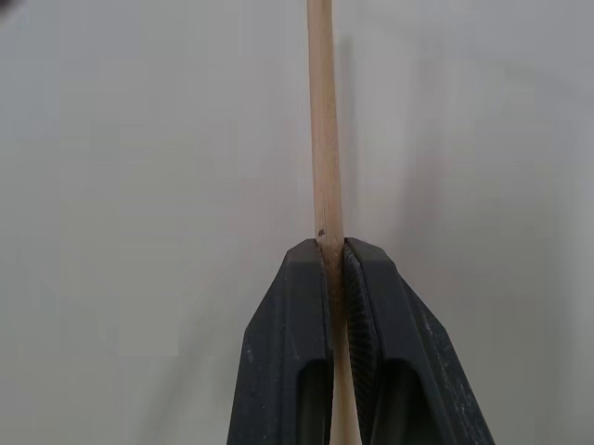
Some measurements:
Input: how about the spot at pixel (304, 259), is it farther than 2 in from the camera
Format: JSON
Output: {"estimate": true}
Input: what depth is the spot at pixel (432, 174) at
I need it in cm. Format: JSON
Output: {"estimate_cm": 12.7}
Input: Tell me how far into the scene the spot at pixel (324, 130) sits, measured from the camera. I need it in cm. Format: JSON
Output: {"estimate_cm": 10.6}
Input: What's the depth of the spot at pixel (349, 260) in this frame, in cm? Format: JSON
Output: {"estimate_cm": 8.2}
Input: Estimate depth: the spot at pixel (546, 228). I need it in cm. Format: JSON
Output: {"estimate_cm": 11.9}
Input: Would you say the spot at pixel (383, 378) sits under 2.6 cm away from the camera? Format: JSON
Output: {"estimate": false}
